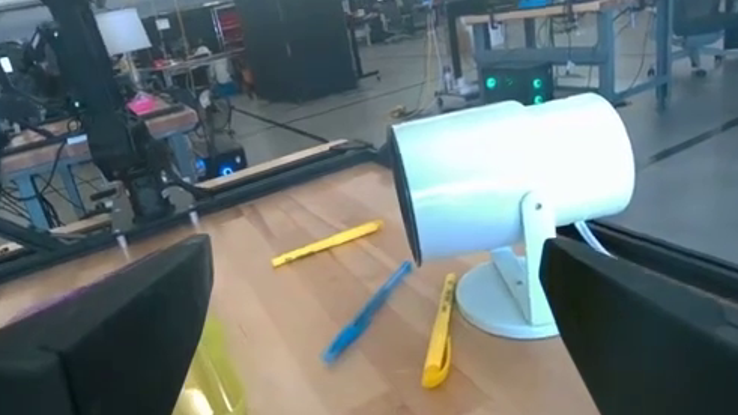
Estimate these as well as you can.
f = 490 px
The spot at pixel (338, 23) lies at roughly 443.0 cm from the camera.
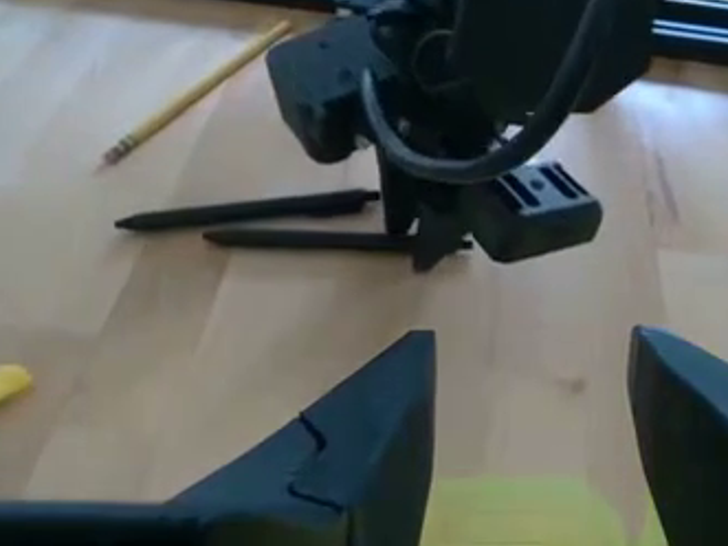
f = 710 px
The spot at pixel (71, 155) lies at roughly 44.3 cm from the camera.
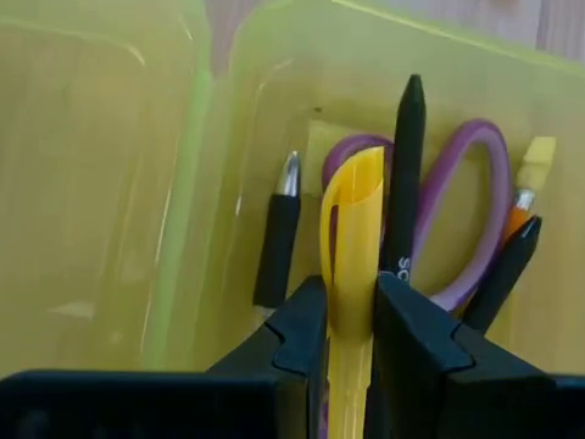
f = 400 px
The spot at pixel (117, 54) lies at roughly 13.7 cm from the camera.
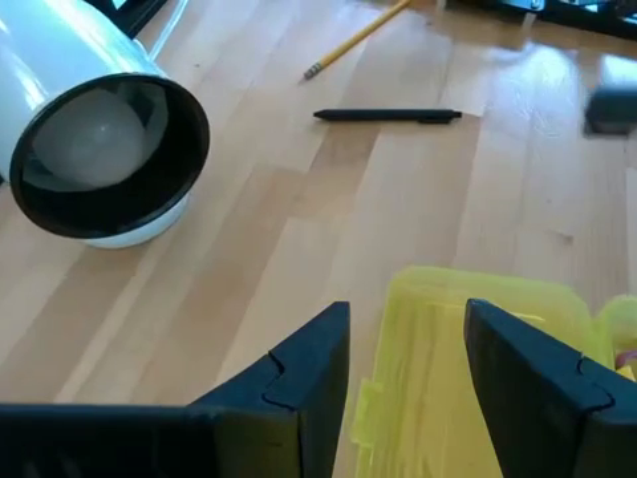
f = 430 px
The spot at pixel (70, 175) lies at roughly 27.0 cm from the camera.
